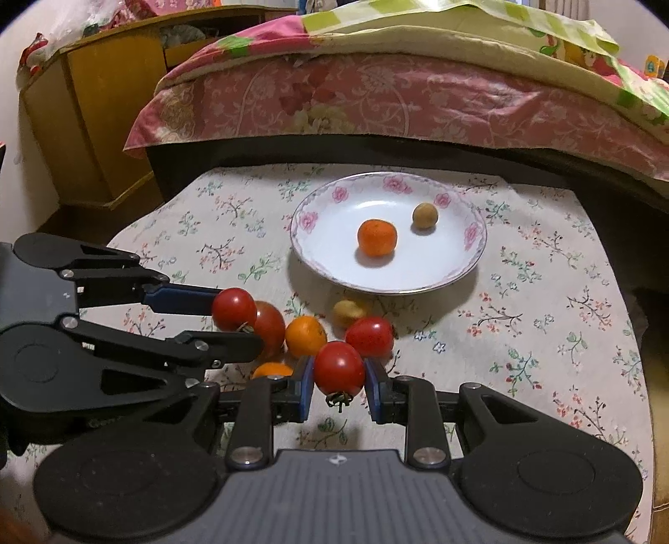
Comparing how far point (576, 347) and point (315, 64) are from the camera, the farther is point (315, 64).
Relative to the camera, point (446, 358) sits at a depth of 0.214 meters.
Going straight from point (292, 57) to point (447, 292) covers 0.354 meters.
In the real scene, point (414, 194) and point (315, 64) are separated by 0.220 meters, point to point.
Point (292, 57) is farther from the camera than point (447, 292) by 0.075 meters.
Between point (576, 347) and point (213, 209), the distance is 0.415 meters.
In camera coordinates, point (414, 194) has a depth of 0.322 meters.
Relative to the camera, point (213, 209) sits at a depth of 0.363 meters.
